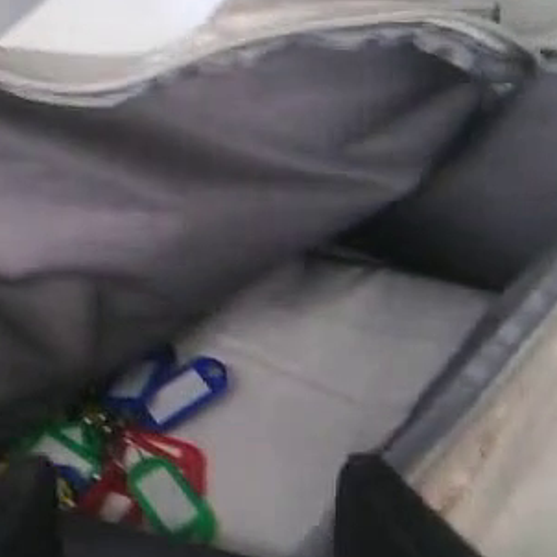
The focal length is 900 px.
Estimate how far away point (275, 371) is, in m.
0.400
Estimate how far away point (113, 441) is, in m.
0.377
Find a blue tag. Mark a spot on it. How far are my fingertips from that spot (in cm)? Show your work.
Where the fingertips would meet: pixel (196, 520), depth ≈ 12.0 cm
Blue tag: pixel (196, 384), depth ≈ 39.3 cm
Ahead = object depth - fingertip depth = 39.3 - 12.0 = 27.3 cm
Right of the fingertips ≈ 0.4 cm
Down from the fingertips ≈ 1.4 cm
Straight-line distance = sqrt(ahead^2 + right^2 + down^2) = sqrt(27.3^2 + 0.4^2 + 1.4^2) = 27.3 cm
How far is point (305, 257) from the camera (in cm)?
44.9
